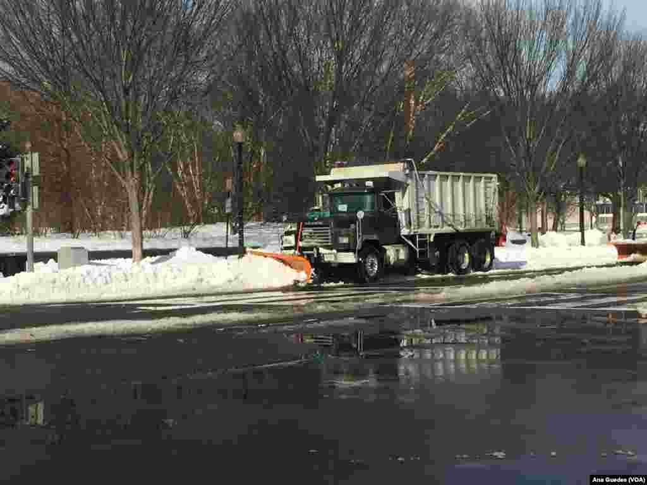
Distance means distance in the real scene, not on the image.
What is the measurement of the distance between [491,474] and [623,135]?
2383 inches

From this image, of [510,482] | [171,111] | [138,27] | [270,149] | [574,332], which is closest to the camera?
[510,482]

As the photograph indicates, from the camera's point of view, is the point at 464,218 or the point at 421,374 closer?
the point at 421,374

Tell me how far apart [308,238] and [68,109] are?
8.98 meters

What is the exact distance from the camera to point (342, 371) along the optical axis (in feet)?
38.9

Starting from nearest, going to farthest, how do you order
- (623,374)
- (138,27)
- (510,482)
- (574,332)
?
1. (510,482)
2. (623,374)
3. (574,332)
4. (138,27)

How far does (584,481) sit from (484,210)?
97.3 feet

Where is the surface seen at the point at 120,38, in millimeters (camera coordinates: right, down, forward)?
(-5978, -5997, 31969)

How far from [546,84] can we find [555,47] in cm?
195

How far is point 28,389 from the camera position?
10.7m

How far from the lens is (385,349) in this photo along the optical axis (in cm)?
1377

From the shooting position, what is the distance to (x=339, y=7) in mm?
40656

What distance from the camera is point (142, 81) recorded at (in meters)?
33.3

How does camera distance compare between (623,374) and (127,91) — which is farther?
(127,91)

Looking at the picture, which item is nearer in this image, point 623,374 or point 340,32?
point 623,374

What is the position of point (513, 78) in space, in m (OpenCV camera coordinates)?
(8.47, -7.29, 48.28)

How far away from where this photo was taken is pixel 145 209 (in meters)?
52.4

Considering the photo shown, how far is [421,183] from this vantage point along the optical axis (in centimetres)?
3225

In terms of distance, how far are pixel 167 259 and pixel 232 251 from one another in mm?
7899

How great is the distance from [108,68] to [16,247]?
14286 mm

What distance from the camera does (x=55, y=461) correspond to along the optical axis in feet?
24.4

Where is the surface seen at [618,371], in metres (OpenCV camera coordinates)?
(3.16, 1.38, 11.63)

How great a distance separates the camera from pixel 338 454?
761 centimetres
